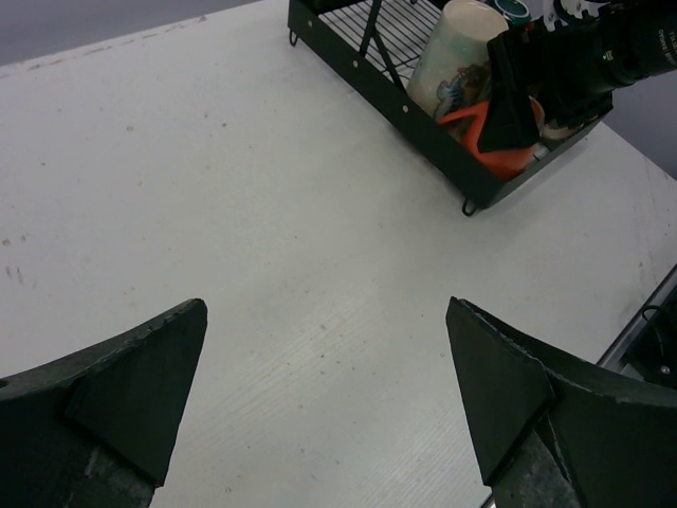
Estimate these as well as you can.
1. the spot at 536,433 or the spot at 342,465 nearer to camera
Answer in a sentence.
The nearer to the camera, of the spot at 536,433 and the spot at 342,465, is the spot at 536,433.
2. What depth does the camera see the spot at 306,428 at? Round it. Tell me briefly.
The spot at 306,428 is at a depth of 36 cm.
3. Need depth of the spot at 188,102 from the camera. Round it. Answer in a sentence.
From the lens, the spot at 188,102 is about 52 cm away.
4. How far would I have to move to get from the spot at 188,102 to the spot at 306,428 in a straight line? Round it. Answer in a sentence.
The distance of the spot at 188,102 from the spot at 306,428 is about 41 cm.
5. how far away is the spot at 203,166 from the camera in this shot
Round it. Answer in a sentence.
The camera's distance to the spot at 203,166 comes out to 47 cm.
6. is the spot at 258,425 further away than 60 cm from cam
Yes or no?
no
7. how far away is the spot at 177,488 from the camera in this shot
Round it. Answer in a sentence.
In camera coordinates, the spot at 177,488 has a depth of 32 cm.
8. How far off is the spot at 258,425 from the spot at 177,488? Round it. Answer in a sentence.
Going straight from the spot at 177,488 to the spot at 258,425 covers 8 cm.
